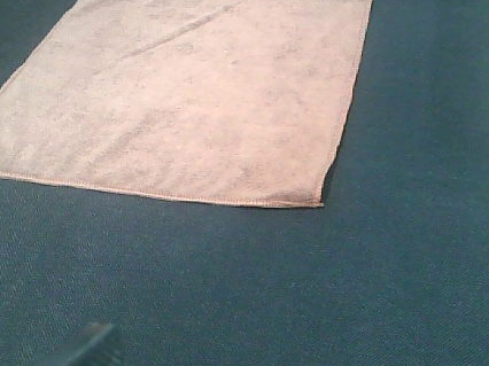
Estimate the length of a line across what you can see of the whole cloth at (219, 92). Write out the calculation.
Real size ≈ 33.5 cm
Edges: (12, 74), (350, 104)
Size in pixels = √((350 - 12)² + (104 - 74)²) = 339 px
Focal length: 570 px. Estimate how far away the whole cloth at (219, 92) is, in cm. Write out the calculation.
Distance from the camera = focal length × real size / size in pixels = 570 × 33.5 / 339 = 56.3 cm
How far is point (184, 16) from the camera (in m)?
0.635
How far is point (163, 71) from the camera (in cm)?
57.4
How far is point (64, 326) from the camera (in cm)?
39.9
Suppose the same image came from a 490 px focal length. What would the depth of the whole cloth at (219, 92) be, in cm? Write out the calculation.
Distance from the camera = focal length × real size / size in pixels = 490 × 33.5 / 339 = 48.4 cm
